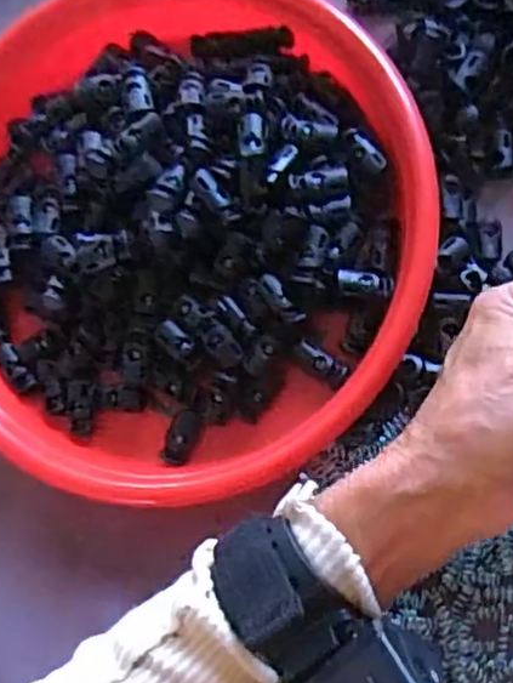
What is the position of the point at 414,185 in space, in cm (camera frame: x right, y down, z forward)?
(7.4, -7.0, 34.5)

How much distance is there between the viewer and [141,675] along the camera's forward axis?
0.840ft

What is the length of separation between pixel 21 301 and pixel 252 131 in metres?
0.144

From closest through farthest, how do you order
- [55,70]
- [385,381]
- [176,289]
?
[385,381] → [176,289] → [55,70]

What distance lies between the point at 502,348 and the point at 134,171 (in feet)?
0.670

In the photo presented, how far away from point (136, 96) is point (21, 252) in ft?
0.312

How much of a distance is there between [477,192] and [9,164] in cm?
24.1

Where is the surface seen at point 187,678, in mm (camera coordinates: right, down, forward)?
(-24, 119, 252)

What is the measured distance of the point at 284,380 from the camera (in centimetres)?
35.5

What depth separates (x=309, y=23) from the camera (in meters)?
0.373

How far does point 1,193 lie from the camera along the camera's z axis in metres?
0.423

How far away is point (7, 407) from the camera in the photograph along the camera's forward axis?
39.2 centimetres

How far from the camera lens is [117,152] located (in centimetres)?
37.7

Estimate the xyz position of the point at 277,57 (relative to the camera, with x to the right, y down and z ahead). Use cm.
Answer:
(1.4, -13.7, 39.3)

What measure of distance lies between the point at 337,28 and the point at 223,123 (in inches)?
2.70

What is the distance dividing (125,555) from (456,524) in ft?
0.639

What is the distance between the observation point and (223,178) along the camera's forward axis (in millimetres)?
356

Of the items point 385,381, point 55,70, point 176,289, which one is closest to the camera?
point 385,381

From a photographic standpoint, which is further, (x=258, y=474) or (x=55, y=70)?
(x=55, y=70)

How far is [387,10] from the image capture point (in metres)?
0.379

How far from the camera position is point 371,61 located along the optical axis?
359mm

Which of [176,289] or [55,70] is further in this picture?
[55,70]
